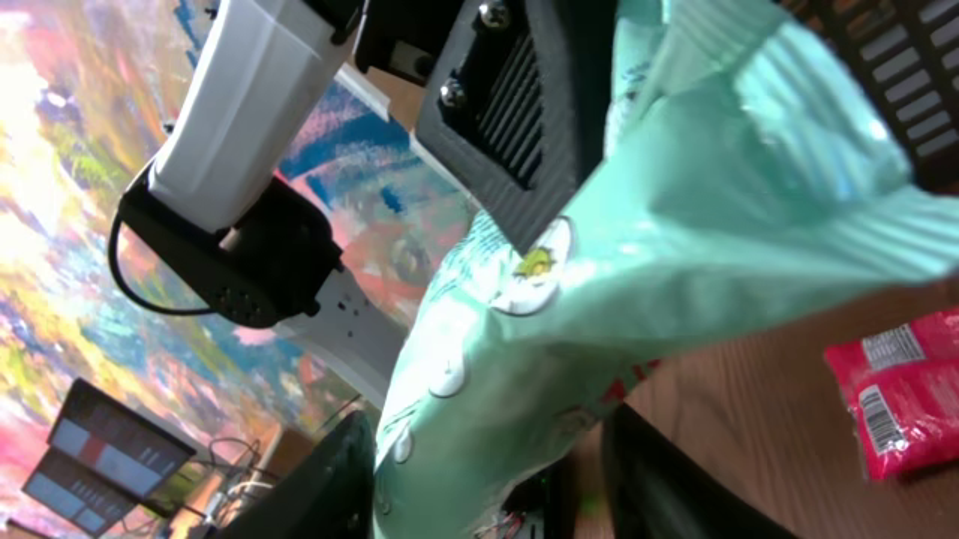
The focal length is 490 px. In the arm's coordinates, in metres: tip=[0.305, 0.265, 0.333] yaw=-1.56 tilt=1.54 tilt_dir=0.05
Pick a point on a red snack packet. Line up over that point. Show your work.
Red snack packet: at (893, 367)
Spot straight below the gripper: below the image
Gap right in the image ≈ 0.106 m
Gap up in the image ≈ 0.197 m
Image right, in the arm's axes = (cos(yaw), sin(yaw)) = (cos(-1.56), sin(-1.56)) = (0.011, -1.000)
Image up, in the arm's axes = (-sin(yaw), cos(yaw)) = (1.000, 0.011)
Move = gap right · image right + gap up · image up = 0.106 · (0.011, -1.000) + 0.197 · (1.000, 0.011) = (0.198, -0.104) m
Target = tip + move = (0.305, 0.265) + (0.198, -0.104) = (0.503, 0.161) m
Distance to move = √(0.198² + (-0.104)²) = 0.224 m
Lined up before moving (within 0.02 m)? 0.224 ≥ 0.02, so no
